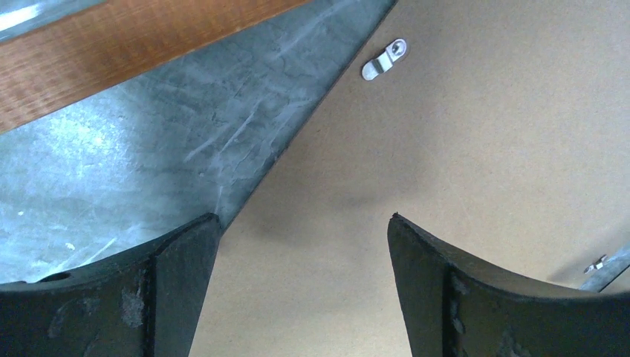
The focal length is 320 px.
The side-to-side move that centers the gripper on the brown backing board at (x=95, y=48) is 2.2 inches to the left.
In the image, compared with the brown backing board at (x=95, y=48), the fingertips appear lower.
